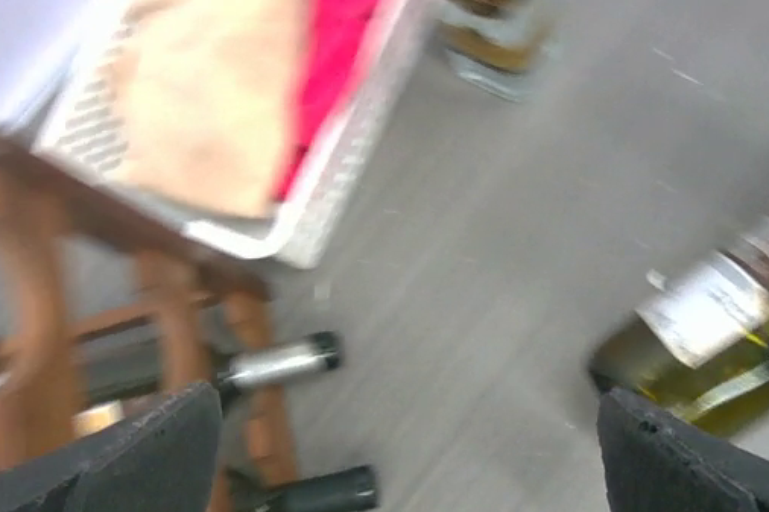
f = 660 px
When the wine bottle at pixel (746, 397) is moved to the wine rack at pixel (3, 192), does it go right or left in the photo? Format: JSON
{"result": "left"}

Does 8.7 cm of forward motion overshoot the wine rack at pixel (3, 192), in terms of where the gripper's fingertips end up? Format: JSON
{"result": false}

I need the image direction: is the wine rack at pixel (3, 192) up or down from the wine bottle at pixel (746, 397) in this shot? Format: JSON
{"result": "up"}

